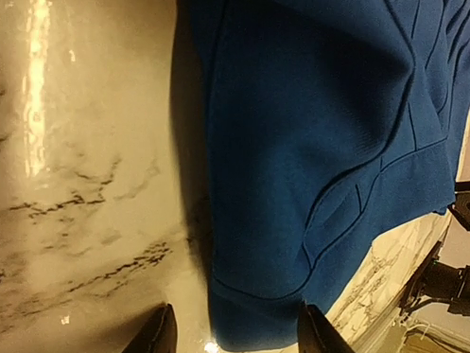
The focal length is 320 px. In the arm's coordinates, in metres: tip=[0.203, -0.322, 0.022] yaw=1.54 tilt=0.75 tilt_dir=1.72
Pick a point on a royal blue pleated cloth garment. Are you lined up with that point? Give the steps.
Royal blue pleated cloth garment: at (338, 31)
Where the gripper would land, going straight down: (218, 307)
Gap right in the picture ≈ 0.031 m
Gap up in the picture ≈ 0.086 m
Picture right, in the arm's axes = (cos(yaw), sin(yaw)) = (cos(1.54), sin(1.54)) = (0.031, 1.000)
Picture up, in the arm's axes = (-sin(yaw), cos(yaw)) = (-1.000, 0.031)
Move = gap right × picture right + gap up × picture up = 0.031 × (0.031, 1.000) + 0.086 × (-1.000, 0.031) = (-0.085, 0.034) m
New position = tip + move = (0.203, -0.322) + (-0.085, 0.034) = (0.118, -0.288) m
Length of the move = √((-0.085)² + 0.034²) = 0.092 m
Lined up (within 0.02 m)? 0.092 ≥ 0.02, so no
